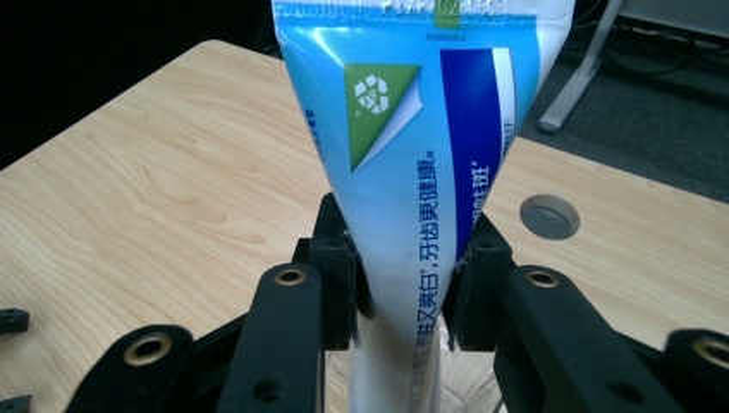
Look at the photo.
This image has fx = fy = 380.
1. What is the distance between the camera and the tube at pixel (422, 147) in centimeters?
6.6
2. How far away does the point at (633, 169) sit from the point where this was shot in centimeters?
113.3
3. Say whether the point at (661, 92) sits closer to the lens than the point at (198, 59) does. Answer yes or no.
no
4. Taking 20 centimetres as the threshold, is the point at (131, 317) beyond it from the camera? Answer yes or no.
yes
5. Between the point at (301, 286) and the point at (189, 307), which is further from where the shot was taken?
point at (189, 307)
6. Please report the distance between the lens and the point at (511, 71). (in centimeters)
6.3
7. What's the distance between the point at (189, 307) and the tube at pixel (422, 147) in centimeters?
30.0
